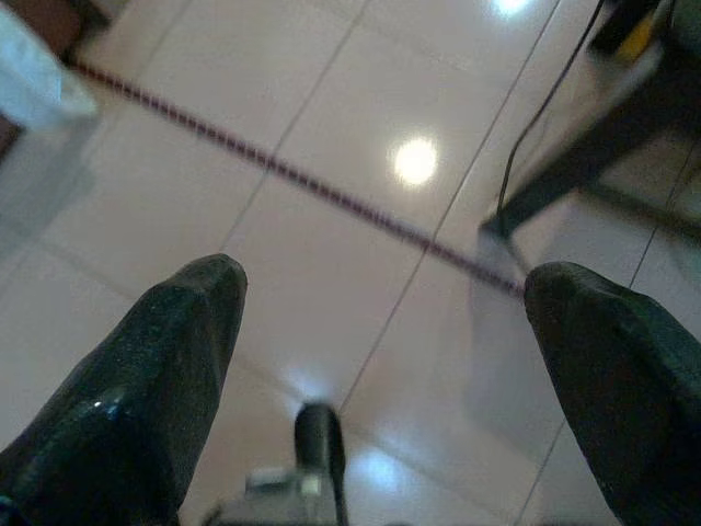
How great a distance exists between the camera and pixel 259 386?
2.197 ft

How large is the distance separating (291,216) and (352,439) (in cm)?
35.3

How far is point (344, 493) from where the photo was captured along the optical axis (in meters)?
0.632

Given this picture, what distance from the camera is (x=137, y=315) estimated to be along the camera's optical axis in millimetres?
69

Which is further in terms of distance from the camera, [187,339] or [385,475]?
[385,475]

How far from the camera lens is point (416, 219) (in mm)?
691

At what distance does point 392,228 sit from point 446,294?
0.428ft

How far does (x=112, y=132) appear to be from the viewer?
2.583 ft

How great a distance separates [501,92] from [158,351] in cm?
76.2

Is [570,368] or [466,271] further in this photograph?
[466,271]

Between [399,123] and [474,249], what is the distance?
0.240 metres

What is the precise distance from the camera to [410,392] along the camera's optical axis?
2.116 feet

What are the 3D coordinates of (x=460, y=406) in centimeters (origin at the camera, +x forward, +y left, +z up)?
(63.4, -16.1, -21.6)

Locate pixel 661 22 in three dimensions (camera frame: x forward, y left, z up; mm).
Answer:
(279, -199, 149)

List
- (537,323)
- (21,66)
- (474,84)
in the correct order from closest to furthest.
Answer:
(537,323)
(21,66)
(474,84)

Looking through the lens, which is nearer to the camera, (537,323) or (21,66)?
(537,323)

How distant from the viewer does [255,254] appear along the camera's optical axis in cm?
70.6

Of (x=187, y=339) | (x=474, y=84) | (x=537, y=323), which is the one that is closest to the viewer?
(x=187, y=339)

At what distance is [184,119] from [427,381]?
59.9cm

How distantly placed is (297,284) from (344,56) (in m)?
0.397

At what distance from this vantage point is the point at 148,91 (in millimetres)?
791

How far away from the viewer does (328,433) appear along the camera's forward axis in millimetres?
617

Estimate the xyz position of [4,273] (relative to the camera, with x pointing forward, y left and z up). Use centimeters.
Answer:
(76.2, 59.8, -2.9)
